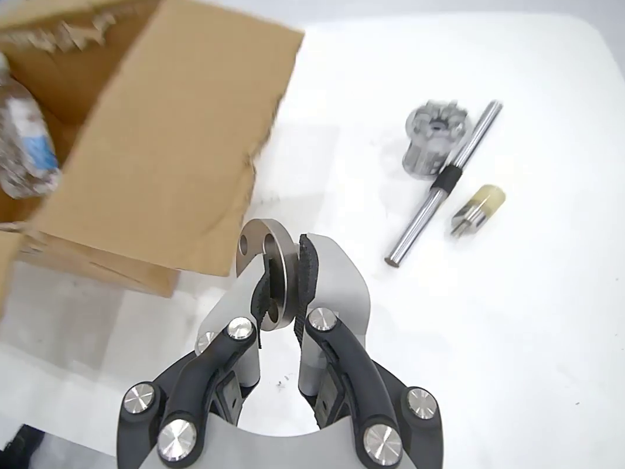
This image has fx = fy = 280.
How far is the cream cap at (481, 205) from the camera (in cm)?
25.9
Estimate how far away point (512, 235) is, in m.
0.256
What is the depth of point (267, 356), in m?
0.267
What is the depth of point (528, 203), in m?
0.263
